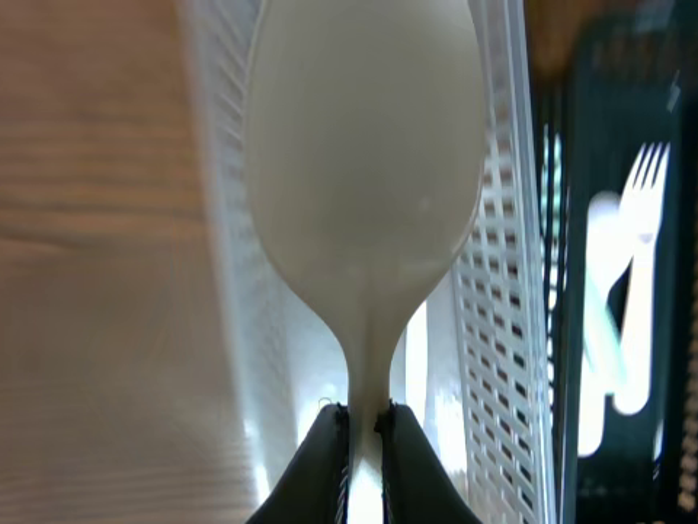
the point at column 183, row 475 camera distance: 28.2 centimeters
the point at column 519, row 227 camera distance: 19.4 centimeters
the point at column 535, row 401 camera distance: 19.8 centimeters
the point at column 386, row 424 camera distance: 8.2 centimeters
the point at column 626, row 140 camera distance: 27.4 centimeters
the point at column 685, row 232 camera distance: 27.3 centimeters
